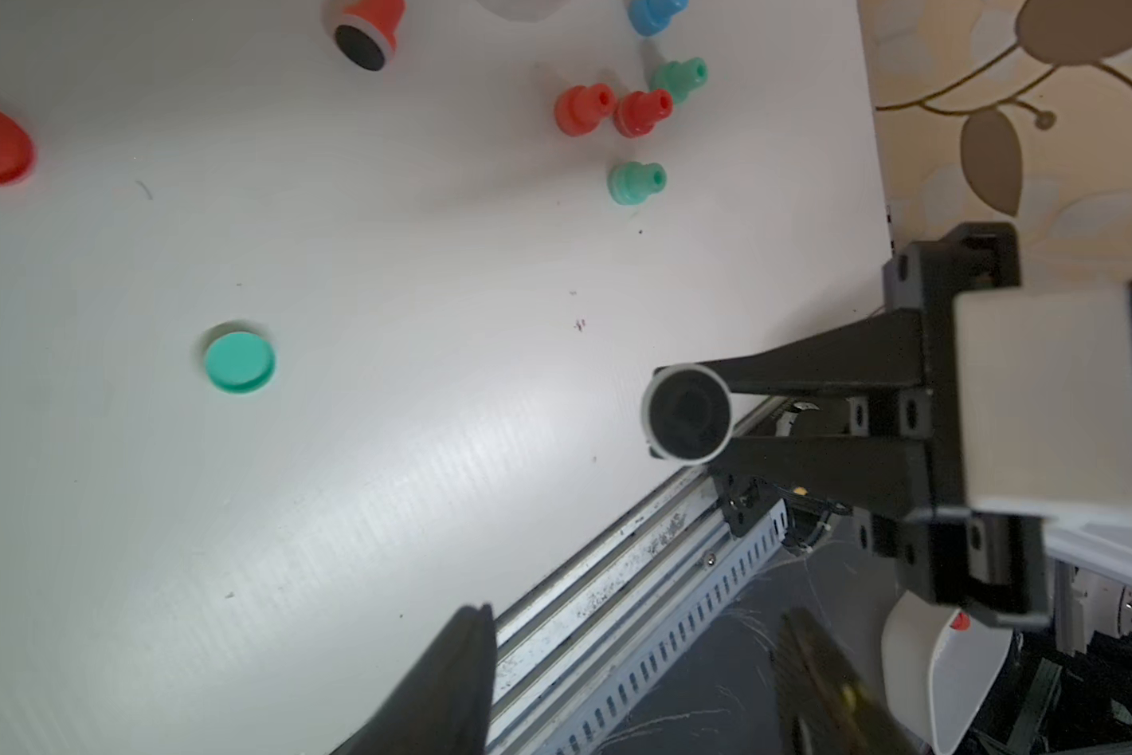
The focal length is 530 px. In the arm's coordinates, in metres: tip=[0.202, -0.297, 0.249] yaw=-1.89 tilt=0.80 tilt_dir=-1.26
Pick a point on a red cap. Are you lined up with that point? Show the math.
Red cap: pixel (582, 106)
Going straight down, the gripper lands at: (344, 427)
Error right in the picture ≈ 0.123 m
Error up in the picture ≈ 0.171 m
Picture right, in the arm's axes = (cos(yaw), sin(yaw)) = (cos(-1.89), sin(-1.89)) = (-0.314, -0.949)
Picture up, in the arm's axes = (-sin(yaw), cos(yaw)) = (0.949, -0.314)
Move = error right × picture right + error up × picture up = 0.123 × (-0.314, -0.949) + 0.171 × (0.949, -0.314) = (0.124, -0.170) m
New position = tip + move = (0.202, -0.297) + (0.124, -0.170) = (0.326, -0.467) m
Length of the move = √(0.124² + (-0.170)²) = 0.210 m
Lined up (within 0.02 m)? 0.210 ≥ 0.02, so no
